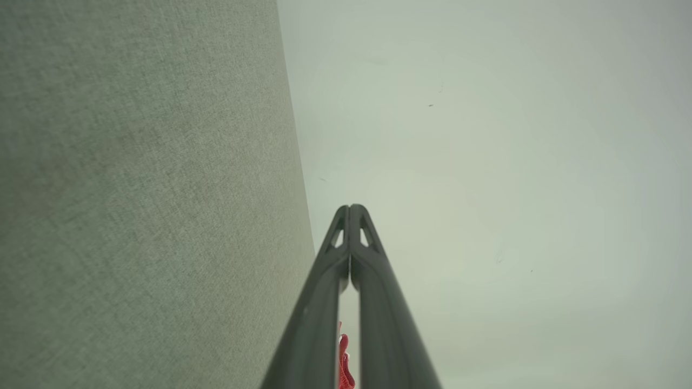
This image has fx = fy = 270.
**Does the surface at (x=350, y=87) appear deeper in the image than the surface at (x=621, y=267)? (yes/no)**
no

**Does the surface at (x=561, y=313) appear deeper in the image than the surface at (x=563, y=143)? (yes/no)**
yes

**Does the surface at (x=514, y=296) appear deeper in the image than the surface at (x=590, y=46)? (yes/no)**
yes

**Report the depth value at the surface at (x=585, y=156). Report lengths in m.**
0.383 meters

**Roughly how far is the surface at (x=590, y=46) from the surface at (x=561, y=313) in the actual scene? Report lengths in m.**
0.451 meters

